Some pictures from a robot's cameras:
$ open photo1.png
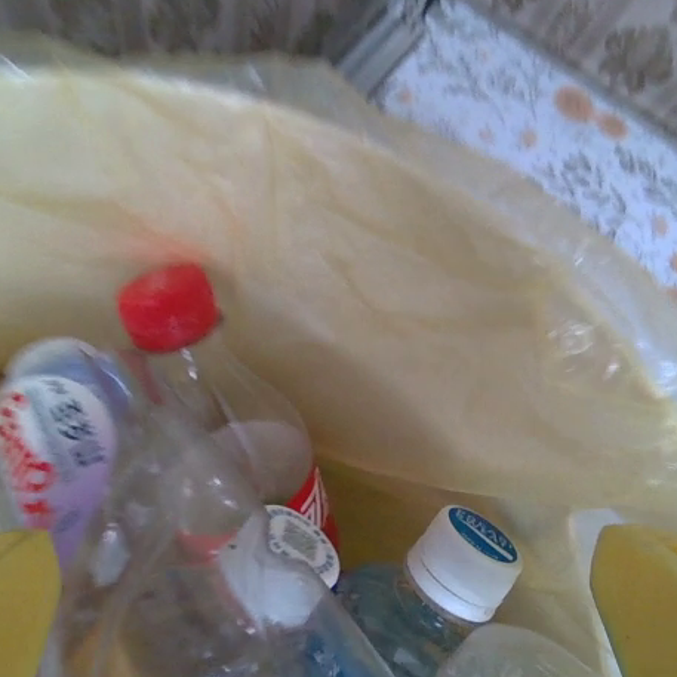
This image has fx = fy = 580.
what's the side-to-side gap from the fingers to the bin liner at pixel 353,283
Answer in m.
Right by 0.009 metres
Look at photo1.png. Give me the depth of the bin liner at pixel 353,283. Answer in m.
~0.165 metres
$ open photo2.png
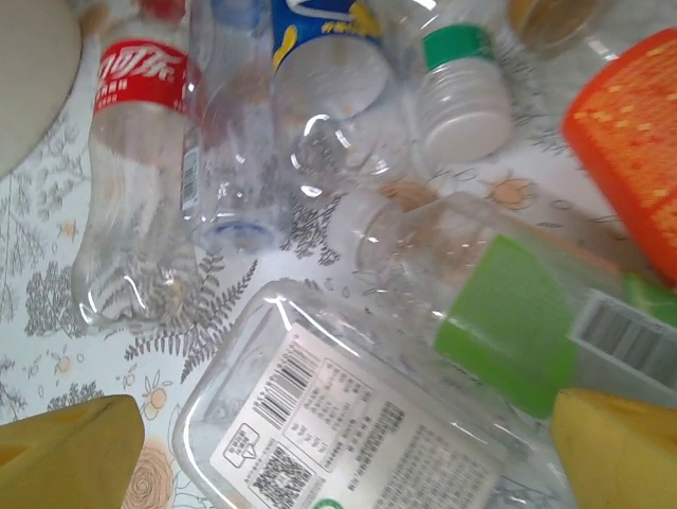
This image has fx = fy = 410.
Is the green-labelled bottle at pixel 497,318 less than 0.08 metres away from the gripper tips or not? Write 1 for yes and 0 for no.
1
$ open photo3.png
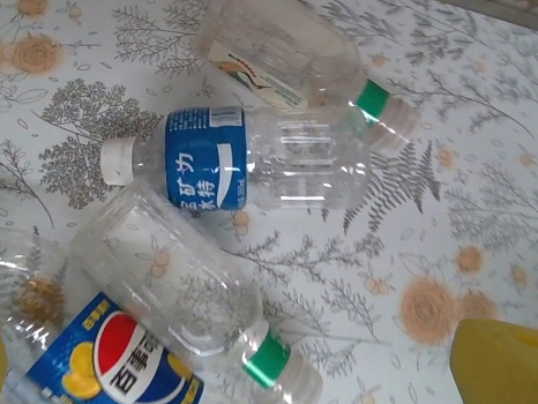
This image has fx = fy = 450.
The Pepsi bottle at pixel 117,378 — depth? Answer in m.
~0.219 metres
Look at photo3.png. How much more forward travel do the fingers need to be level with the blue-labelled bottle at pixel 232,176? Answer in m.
~0.162 metres
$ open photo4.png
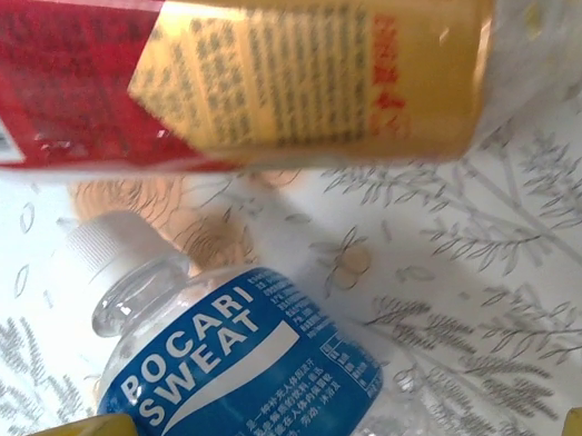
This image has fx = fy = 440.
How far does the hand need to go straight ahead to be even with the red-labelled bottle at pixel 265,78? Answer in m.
~0.032 metres
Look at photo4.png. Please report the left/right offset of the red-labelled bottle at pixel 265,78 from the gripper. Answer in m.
Left by 0.018 metres
